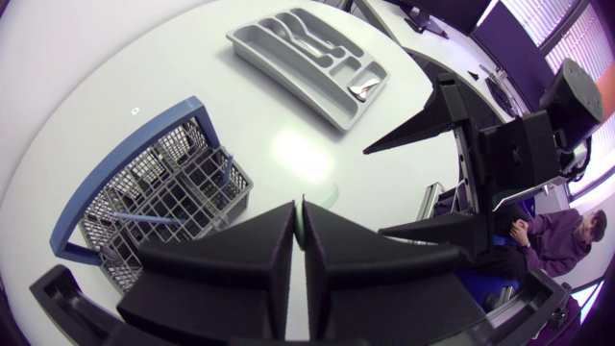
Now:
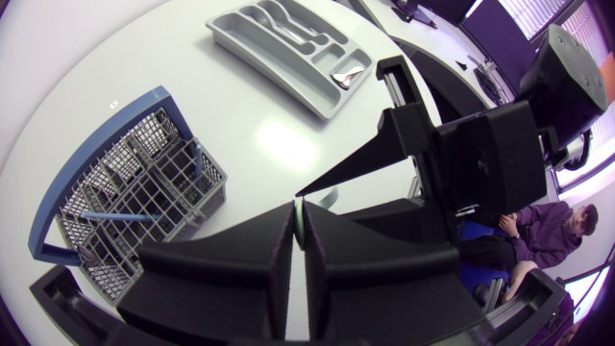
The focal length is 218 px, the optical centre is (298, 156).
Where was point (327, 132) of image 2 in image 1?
[344, 143]
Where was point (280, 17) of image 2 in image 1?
[297, 30]
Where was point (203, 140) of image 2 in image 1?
[228, 149]
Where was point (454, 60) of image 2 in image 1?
[465, 70]
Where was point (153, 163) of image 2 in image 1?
[180, 169]
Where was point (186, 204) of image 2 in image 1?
[213, 209]
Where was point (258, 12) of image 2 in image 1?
[277, 25]
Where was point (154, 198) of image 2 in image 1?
[181, 202]
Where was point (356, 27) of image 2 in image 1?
[371, 39]
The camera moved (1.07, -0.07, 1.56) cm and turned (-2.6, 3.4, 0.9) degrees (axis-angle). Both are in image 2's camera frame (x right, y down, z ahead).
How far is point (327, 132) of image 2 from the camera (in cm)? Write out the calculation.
Same point in image 1: (344, 143)
Lens distortion: small
Without the rotation = (344, 143) rotated by (2.6, -3.4, -0.9) degrees = (331, 133)
Shift in x = 331 - 327 = 4 px, too small to triangulate
Depth ~ 43.1 cm
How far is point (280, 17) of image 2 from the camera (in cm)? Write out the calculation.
Same point in image 1: (297, 30)
Lens distortion: too large to triangulate
Depth ~ 51.3 cm
